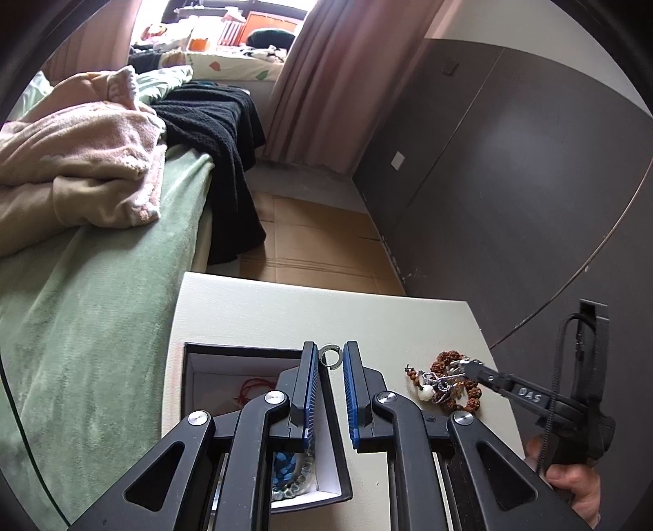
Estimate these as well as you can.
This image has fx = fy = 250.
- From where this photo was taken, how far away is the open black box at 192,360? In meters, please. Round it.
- ~0.16 m.
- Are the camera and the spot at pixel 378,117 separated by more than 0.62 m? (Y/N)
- Y.
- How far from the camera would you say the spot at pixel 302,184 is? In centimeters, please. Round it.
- ~139 cm.
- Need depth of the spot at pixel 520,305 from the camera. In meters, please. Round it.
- ~0.56 m.
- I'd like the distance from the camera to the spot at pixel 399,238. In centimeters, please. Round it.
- ~114 cm.
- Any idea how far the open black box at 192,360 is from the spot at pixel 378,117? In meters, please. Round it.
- ~1.59 m.
